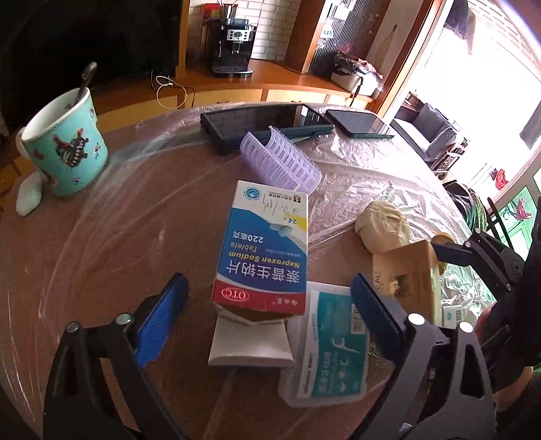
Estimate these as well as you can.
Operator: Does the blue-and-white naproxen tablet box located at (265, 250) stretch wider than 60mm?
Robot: No.
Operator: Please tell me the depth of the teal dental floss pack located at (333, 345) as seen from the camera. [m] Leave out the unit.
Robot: 0.103
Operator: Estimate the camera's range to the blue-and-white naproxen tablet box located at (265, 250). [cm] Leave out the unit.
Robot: 10.5
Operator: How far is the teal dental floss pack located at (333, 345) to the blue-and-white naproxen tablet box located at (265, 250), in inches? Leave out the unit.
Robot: 2.8
